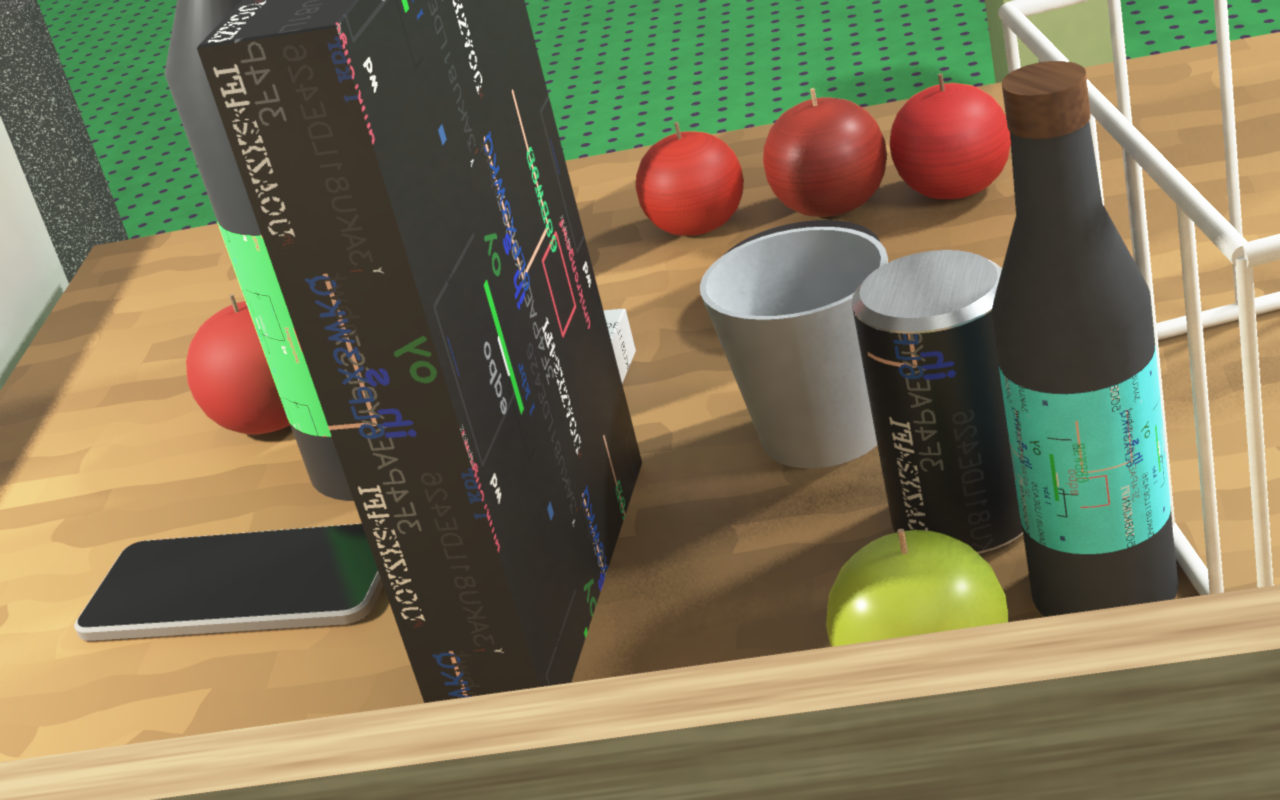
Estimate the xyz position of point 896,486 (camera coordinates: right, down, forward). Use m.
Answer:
(0.112, 0.038, 0.853)

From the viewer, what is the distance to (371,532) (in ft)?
2.54

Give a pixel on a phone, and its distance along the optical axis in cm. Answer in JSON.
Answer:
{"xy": [235, 584], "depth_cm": 95.1}

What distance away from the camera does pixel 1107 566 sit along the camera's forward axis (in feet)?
2.55

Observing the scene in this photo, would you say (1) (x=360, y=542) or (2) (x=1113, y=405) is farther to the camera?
(1) (x=360, y=542)

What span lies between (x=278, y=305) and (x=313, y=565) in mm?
128

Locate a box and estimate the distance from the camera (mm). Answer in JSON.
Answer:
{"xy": [440, 315], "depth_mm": 728}

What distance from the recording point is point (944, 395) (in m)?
0.81

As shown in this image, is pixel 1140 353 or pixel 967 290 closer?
pixel 1140 353

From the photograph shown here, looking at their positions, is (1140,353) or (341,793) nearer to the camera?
(341,793)

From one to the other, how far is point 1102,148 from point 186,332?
57.6cm

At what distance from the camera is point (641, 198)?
117.5cm

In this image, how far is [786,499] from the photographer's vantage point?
92.7 cm

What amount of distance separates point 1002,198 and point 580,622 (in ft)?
1.41

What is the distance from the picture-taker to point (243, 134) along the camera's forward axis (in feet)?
2.25

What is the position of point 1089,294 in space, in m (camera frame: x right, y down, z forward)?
(0.166, -0.039, 0.722)

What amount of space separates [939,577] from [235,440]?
0.49 metres

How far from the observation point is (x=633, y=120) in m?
3.07

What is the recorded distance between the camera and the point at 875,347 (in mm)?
815
